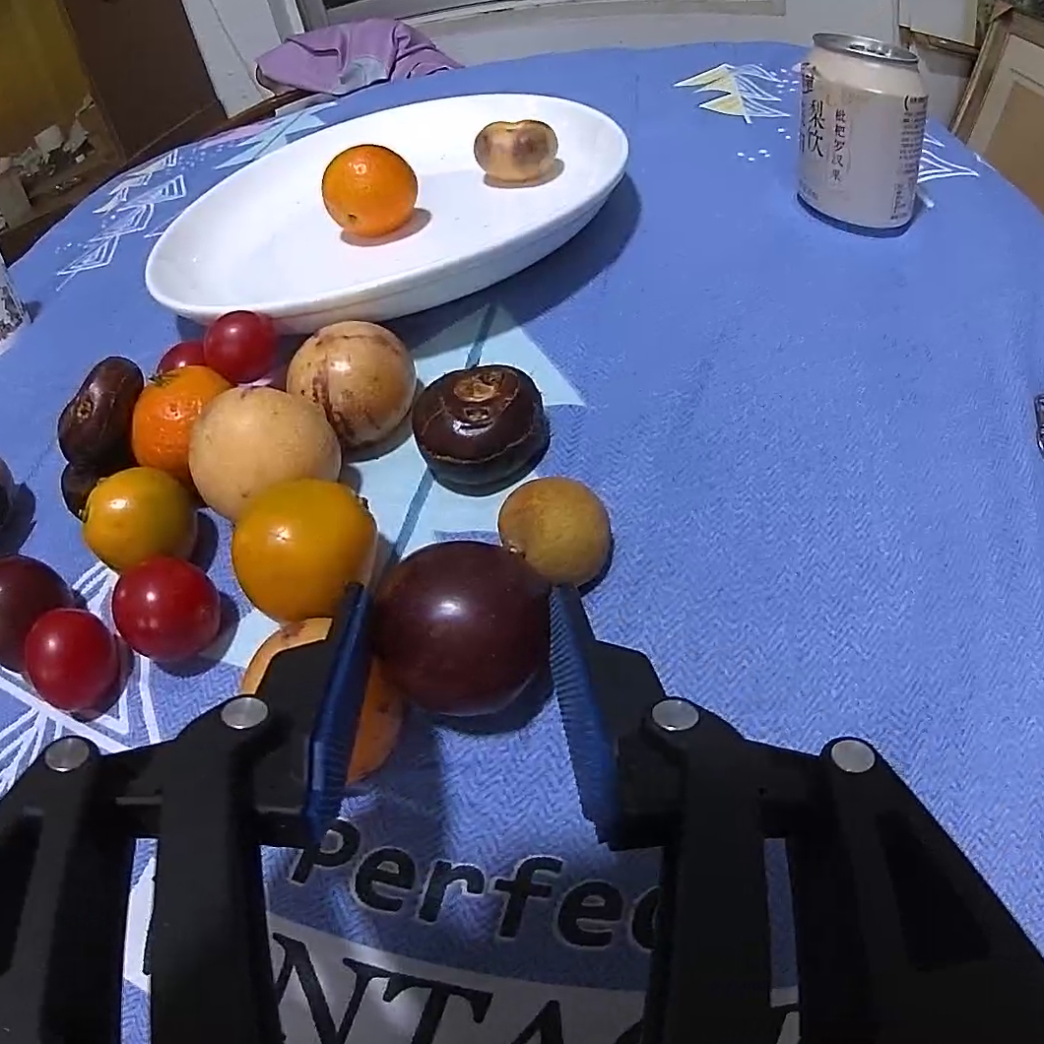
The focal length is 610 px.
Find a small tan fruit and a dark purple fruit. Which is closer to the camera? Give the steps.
Small tan fruit: pixel (552, 529), depth ≈ 13.9 cm
Dark purple fruit: pixel (459, 627), depth ≈ 11.1 cm
Compare the depths: 11.1 < 13.9
Closer: dark purple fruit
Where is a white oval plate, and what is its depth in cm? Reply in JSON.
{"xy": [261, 248], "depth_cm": 32.1}
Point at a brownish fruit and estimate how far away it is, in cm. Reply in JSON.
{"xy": [514, 153], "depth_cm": 28.8}
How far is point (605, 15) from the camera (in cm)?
105.6
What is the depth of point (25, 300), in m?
0.427
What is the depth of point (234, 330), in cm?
20.0
